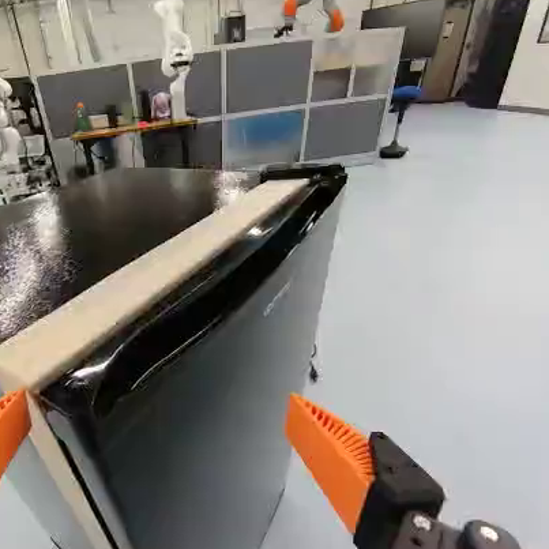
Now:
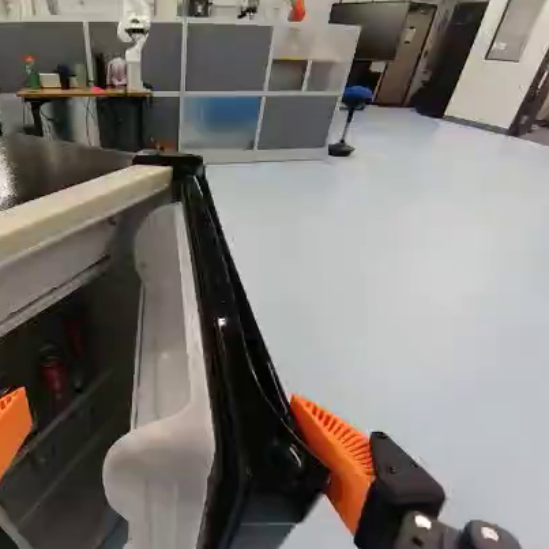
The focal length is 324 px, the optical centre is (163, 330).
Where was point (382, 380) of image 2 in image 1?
[501, 398]
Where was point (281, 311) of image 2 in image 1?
[364, 325]
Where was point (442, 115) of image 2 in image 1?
[495, 105]
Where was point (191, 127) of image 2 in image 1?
[234, 147]
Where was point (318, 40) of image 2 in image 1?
[359, 46]
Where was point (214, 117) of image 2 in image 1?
[257, 135]
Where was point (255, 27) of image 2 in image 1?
[295, 44]
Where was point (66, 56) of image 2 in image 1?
[111, 97]
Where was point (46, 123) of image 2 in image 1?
[97, 161]
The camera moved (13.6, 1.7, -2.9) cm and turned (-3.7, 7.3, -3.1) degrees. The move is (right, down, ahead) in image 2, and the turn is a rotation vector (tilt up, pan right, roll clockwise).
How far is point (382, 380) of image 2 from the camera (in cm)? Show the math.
Match in image 1: (501, 398)
Lens distortion: too large to triangulate
Depth ≈ 121.9 cm
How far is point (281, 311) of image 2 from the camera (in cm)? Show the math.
Match in image 1: (364, 325)
Lens distortion: small
Without the rotation = (364, 325) rotated by (3.7, -7.3, 3.1) degrees = (312, 314)
Disparity in x = 312 - 281 = 31 px
Pixels from centre = 312 - 163 = 149 px
Depth = (focal length × move right - pixels from centre × move ahead) / disparity = (324 × 13.6 - 149 × (-2.9)) / 31 = (4406.4 - (-432.1)) / 31 = 4838.5 / 31 = 156.1 cm
